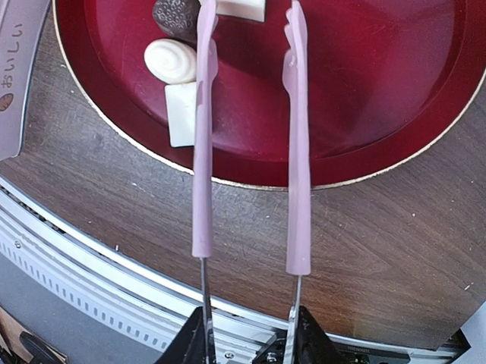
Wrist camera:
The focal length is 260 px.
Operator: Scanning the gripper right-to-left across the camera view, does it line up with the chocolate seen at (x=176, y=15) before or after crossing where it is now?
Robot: after
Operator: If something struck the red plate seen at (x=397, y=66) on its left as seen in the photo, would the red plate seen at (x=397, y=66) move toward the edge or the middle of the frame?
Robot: the edge
